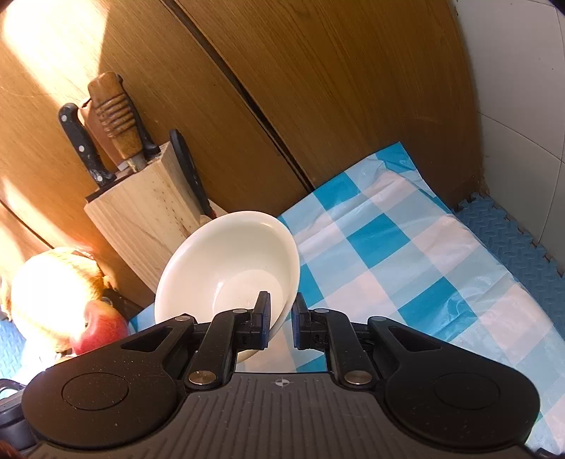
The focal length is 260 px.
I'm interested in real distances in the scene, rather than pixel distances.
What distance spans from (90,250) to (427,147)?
22.79 inches

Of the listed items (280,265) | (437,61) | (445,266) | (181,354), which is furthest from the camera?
(437,61)

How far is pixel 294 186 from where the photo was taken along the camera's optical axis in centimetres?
37.7

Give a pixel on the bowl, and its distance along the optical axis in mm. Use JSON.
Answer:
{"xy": [240, 254], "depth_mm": 187}

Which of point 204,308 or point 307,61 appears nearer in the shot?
point 204,308

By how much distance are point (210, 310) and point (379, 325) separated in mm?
130

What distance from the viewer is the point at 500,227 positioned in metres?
0.442

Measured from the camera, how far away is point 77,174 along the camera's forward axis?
0.267 metres

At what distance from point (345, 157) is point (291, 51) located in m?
0.169

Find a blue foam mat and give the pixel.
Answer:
(512, 240)

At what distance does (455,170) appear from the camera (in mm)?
434

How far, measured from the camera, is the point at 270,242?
0.169m

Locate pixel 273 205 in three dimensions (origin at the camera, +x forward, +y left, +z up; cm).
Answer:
(38.6, 1.1, 4.9)

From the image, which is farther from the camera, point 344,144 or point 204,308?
point 344,144

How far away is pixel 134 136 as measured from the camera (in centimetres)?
20.6

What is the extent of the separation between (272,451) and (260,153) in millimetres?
333

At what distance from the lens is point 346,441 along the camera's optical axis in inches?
1.45

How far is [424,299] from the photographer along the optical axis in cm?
21.1

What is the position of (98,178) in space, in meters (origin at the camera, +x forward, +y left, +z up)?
(0.239, 0.205, 0.067)
